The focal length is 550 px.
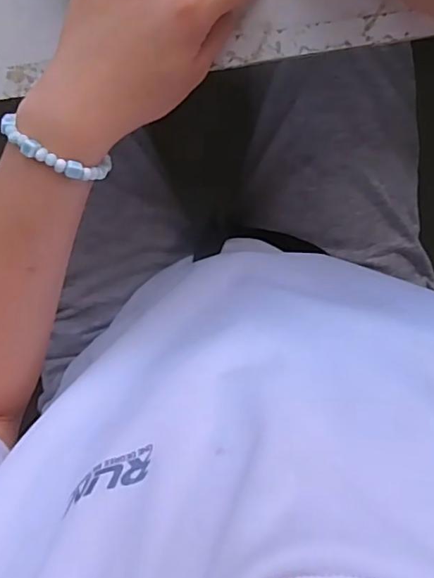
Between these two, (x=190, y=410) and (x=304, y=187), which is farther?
(x=304, y=187)

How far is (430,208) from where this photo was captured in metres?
0.79

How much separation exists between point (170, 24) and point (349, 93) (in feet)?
0.83

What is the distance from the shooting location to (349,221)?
500mm

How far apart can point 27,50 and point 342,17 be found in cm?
19.8

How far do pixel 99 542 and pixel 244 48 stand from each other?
0.885ft

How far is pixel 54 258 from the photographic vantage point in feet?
1.08

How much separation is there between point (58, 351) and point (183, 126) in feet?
0.83

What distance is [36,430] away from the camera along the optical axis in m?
0.32

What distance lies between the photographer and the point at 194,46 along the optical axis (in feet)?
0.90

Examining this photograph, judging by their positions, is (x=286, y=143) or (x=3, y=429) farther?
(x=286, y=143)

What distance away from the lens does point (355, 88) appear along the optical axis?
46.7 cm

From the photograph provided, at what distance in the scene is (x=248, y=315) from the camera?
0.38m

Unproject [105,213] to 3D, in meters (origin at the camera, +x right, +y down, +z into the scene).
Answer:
(-0.101, -0.069, 0.490)

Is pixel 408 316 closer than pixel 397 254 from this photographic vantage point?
Yes

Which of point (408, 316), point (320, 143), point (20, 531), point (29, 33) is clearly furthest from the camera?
point (320, 143)

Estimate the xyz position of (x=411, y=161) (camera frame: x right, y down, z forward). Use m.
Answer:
(0.179, -0.120, 0.511)

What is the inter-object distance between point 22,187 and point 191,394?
0.14 m

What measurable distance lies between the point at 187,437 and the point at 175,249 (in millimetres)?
306

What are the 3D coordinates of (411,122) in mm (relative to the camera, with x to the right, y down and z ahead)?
(176, -153, 496)

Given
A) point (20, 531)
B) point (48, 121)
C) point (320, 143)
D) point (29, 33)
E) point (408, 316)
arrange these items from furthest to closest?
point (320, 143)
point (408, 316)
point (29, 33)
point (48, 121)
point (20, 531)

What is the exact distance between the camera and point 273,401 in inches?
11.04

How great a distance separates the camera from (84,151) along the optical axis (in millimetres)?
281
